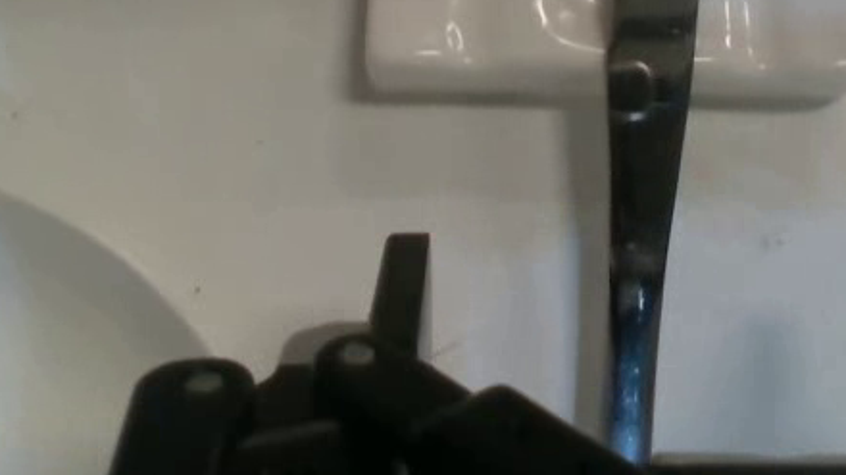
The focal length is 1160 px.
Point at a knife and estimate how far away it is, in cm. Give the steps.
Position in the image: (650, 2)
Edge pixels: (608, 77), (690, 84)
Size in pixels = √((690 - 608)² + (84 - 77)²) = 82 px
Real size ≈ 1.6 cm
Depth = focal length × real size / size in pixels = 1160 × 1.6 / 82 = 22.6 cm
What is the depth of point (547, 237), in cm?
23.2
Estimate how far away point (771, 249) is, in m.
0.233
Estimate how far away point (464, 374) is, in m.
0.227
